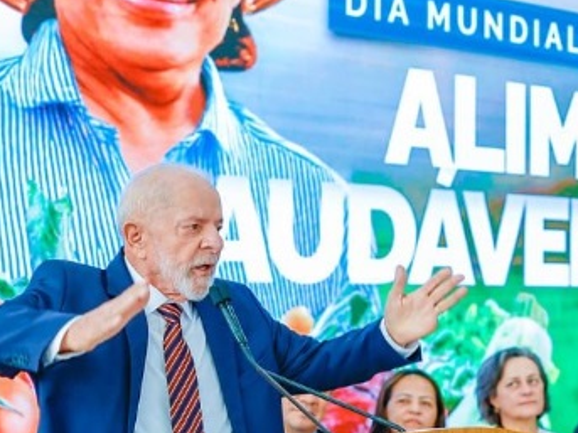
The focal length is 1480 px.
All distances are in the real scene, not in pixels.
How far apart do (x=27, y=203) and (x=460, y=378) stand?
188 centimetres

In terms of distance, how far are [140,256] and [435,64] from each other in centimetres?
316

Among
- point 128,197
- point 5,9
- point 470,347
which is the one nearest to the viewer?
point 128,197

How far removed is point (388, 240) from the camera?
18.4 feet

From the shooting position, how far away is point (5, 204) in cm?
474

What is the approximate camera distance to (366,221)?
5552mm

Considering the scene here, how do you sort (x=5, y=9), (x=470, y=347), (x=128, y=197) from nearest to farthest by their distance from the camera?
(x=128, y=197)
(x=5, y=9)
(x=470, y=347)

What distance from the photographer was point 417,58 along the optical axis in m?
5.74

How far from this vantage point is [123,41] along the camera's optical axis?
198 inches

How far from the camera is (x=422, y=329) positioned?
280 centimetres

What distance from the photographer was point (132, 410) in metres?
2.79

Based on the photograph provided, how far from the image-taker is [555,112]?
614 centimetres

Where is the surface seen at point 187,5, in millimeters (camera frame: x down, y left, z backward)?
(-720, 345, -5121)

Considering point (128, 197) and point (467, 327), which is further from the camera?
point (467, 327)

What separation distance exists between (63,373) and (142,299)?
61 centimetres

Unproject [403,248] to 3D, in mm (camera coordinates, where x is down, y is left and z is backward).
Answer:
(123, -439, -5643)

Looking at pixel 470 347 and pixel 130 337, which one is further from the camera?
pixel 470 347

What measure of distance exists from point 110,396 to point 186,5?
8.39ft

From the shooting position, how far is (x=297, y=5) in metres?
5.41

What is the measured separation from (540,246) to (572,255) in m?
0.18

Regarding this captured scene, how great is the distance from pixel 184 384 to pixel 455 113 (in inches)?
126

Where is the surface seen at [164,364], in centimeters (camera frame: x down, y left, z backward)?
(29, 24, -285)

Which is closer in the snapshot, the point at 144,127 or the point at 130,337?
the point at 130,337
